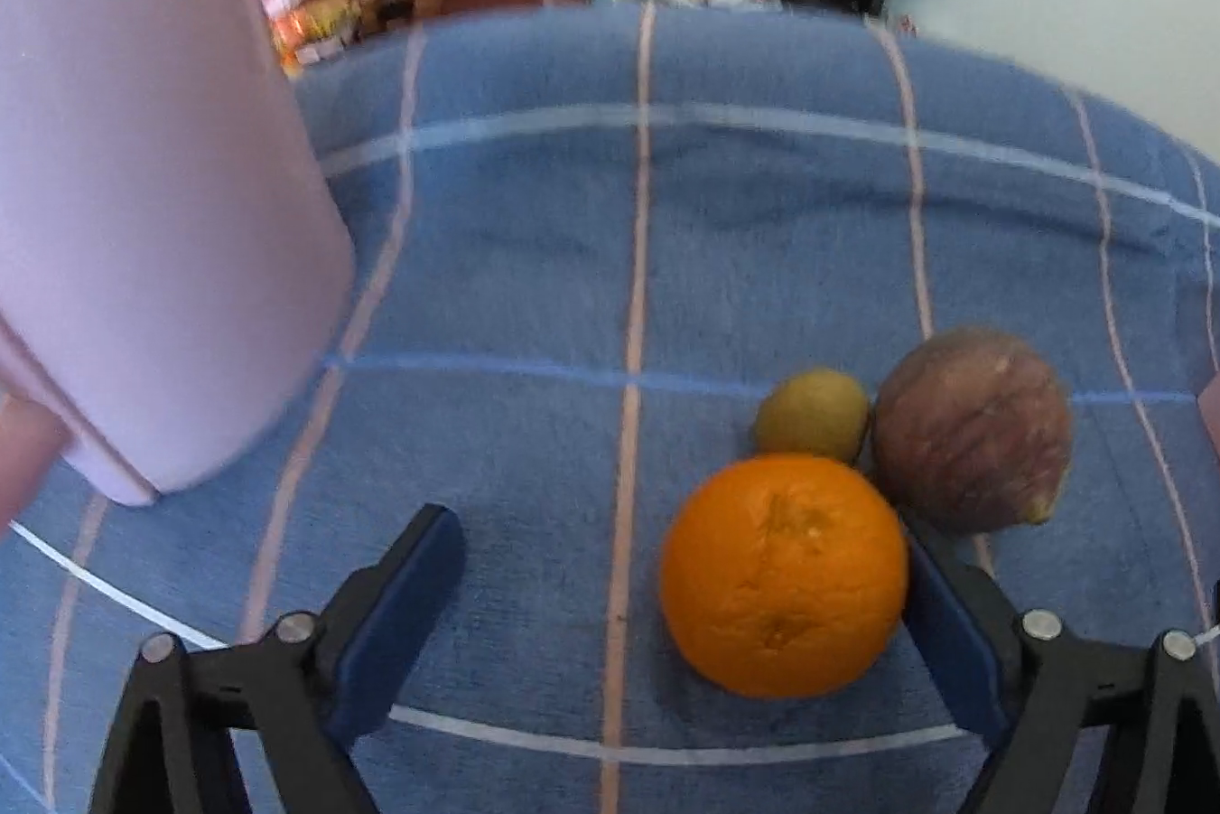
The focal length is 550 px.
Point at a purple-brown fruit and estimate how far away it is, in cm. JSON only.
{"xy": [973, 426], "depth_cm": 9.5}
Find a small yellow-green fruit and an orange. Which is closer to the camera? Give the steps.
Small yellow-green fruit: pixel (812, 416), depth ~ 12.0 cm
Orange: pixel (785, 575), depth ~ 8.2 cm
Comparison: 8.2 < 12.0
Closer: orange
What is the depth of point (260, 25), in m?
0.097
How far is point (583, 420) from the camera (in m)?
0.138
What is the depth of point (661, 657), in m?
0.102
